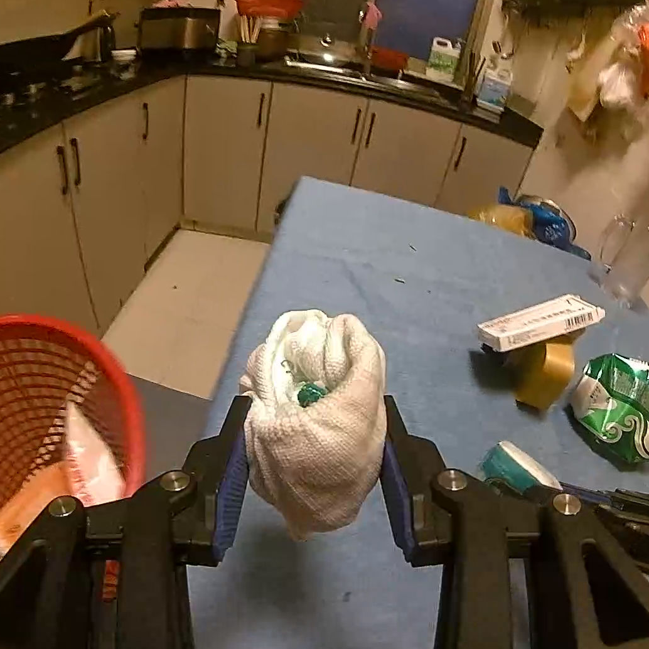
Prompt: Planning a pinch grasp: is the crumpled white paper towel wad narrower than the 7cm finger gap?
Response: yep

Prompt: Camera-to-blue table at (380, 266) range?
Response: 44.9cm

Prompt: Report the point-to-point distance between the crumpled white paper towel wad at (317, 423) and the blue table at (380, 266).
Response: 37.3cm

